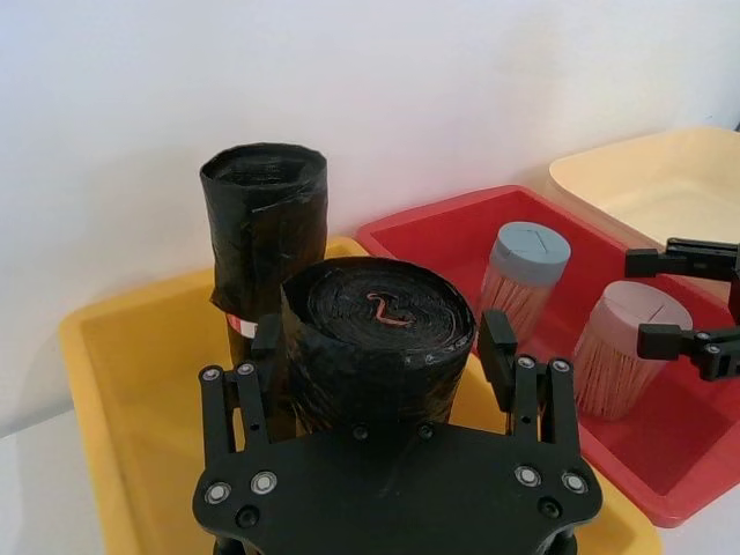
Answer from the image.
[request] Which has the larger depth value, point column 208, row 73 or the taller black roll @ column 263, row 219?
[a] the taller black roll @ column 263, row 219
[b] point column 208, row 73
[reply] b
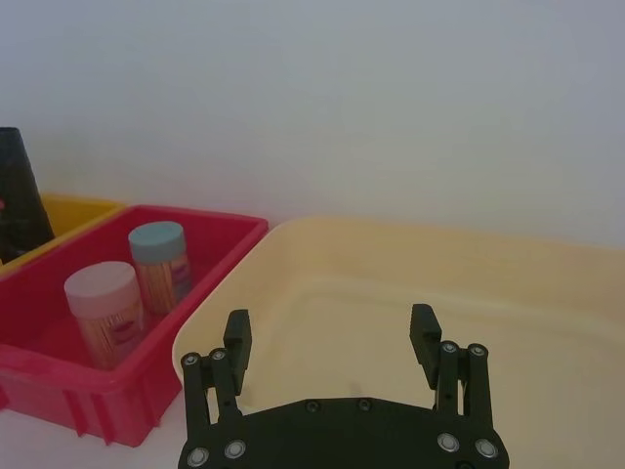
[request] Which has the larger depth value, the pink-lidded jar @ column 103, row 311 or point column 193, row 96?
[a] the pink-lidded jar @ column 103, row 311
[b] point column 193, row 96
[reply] b
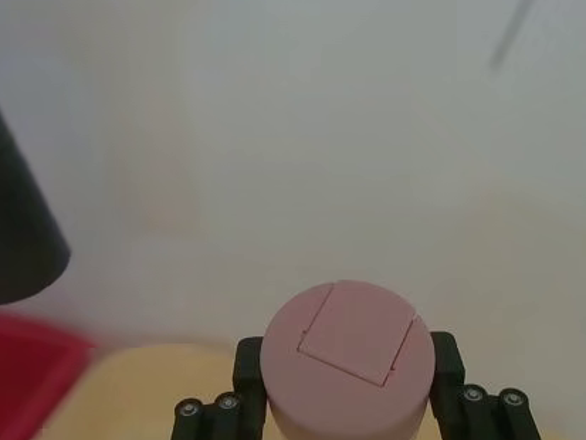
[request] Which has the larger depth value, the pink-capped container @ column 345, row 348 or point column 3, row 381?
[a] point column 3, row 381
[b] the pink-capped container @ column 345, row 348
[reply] a
